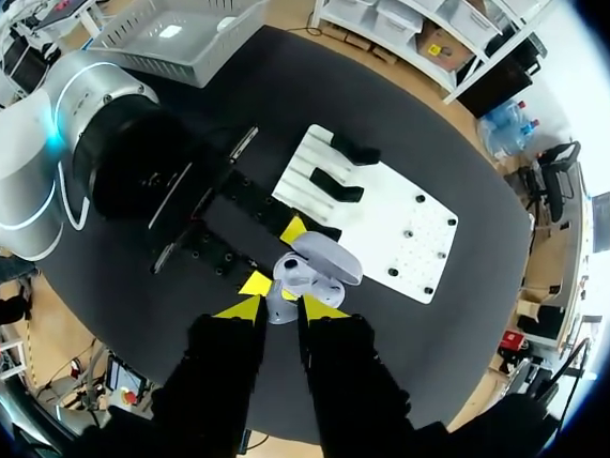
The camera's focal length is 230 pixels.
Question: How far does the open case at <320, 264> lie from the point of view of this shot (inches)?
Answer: About 5 in.

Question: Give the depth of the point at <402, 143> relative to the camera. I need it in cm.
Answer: About 33 cm.

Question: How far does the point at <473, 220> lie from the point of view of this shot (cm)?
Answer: About 35 cm.

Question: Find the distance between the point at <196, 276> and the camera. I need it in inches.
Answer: About 11 in.

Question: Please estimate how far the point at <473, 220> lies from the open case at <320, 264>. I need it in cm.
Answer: About 38 cm.

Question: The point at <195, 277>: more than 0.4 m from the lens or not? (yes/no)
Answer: No.

